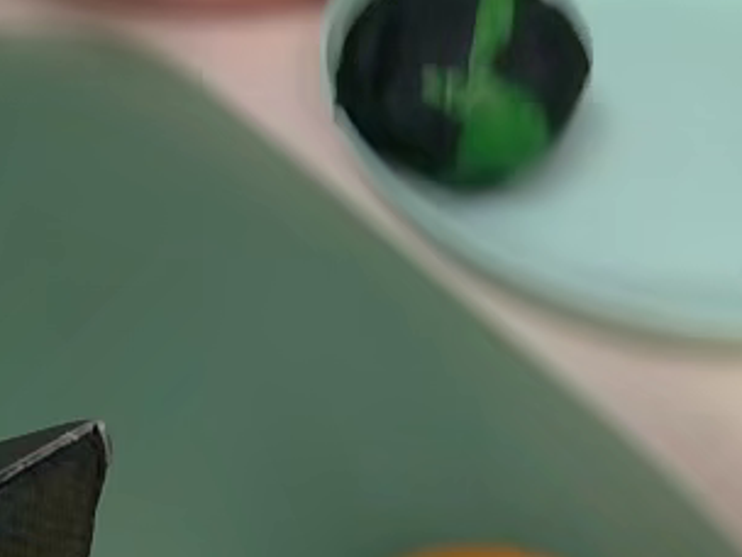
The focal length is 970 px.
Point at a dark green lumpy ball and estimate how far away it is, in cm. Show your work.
Location: (464, 69)
Endpoints: (366, 8), (556, 141)
Span in the image = √((556 - 366)² + (141 - 8)²) = 232 px
True span ≈ 5.8 cm
Depth = focal length × true span / span in the image = 970 × 5.8 / 232 = 24.2 cm
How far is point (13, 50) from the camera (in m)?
0.290
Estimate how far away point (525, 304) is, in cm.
23.7
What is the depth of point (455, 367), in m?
0.224
